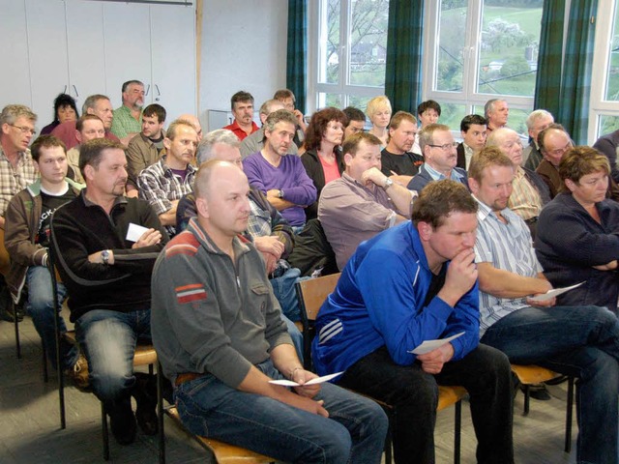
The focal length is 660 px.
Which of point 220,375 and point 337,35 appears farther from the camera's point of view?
point 337,35

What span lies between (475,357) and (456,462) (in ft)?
1.50

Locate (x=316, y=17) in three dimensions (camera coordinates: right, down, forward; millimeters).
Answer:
(100, -2940, 9031)

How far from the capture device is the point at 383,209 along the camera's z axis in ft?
10.9

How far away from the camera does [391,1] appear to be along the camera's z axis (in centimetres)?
752

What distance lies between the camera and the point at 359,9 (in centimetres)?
848

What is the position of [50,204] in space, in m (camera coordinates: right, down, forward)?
(-1.34, -0.14, 3.41)

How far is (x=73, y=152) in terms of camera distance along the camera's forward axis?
14.8 feet

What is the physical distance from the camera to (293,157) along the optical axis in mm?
4109

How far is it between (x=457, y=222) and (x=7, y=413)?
7.22 ft

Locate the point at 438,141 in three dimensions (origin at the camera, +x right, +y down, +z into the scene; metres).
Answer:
(0.74, -0.52, 3.78)

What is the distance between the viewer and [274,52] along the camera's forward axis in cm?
940

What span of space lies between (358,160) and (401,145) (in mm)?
1261

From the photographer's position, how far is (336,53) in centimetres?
896

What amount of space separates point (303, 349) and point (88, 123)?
8.49 feet

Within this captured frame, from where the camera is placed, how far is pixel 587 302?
2.91m

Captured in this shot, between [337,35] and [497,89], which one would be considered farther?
[337,35]

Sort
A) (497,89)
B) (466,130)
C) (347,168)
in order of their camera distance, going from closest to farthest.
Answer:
1. (347,168)
2. (466,130)
3. (497,89)

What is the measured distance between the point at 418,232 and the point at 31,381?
7.21 ft

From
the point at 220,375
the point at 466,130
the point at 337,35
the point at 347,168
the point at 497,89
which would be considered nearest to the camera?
the point at 220,375

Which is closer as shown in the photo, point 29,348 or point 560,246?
point 560,246

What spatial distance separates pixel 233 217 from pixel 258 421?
0.63m

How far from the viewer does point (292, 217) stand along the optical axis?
13.2 feet
